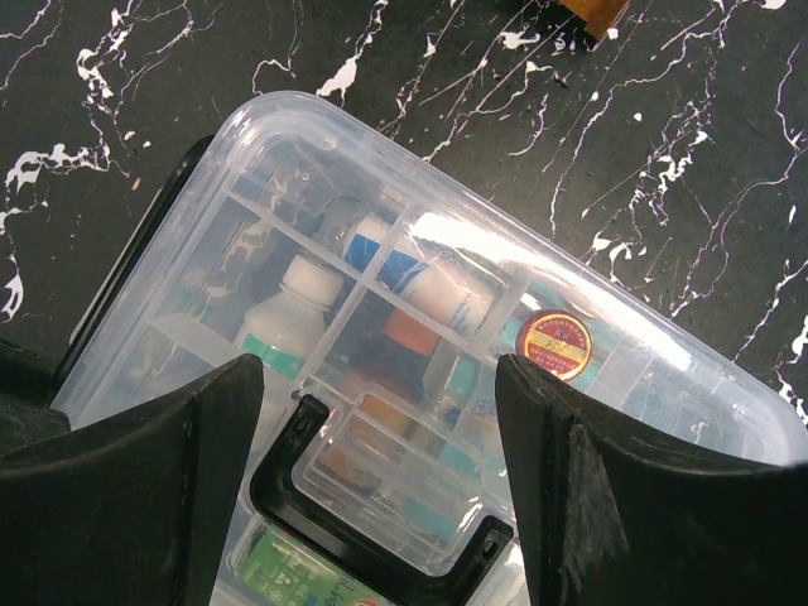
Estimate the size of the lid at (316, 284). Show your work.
Actual span ≈ 1.7 cm
Endpoints: (289, 268), (336, 295)
Span in pixels = √((336 − 289)² + (295 − 268)²) = 54 px
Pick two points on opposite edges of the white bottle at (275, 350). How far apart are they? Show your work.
Actual span ≈ 2.4 cm
Endpoints: (239, 333), (304, 364)
Span in pixels = √((304 − 239)² + (364 − 333)²) = 72 px
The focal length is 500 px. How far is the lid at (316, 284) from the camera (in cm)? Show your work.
Distance = focal length × actual span / span in pixels = 500 × 1.7 / 54 = 15.7 cm
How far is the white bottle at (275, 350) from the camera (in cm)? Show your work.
Distance = focal length × actual span / span in pixels = 500 × 2.4 / 72 = 16.7 cm
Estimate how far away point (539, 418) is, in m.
0.104
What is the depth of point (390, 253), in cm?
15.6
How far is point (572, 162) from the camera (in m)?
0.279
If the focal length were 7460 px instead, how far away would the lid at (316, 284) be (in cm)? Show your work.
Distance = focal length × actual span / span in pixels = 7460 × 1.7 / 54 = 234.9 cm
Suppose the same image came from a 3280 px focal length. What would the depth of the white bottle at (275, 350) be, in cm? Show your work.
Distance = focal length × actual span / span in pixels = 3280 × 2.4 / 72 = 109.3 cm
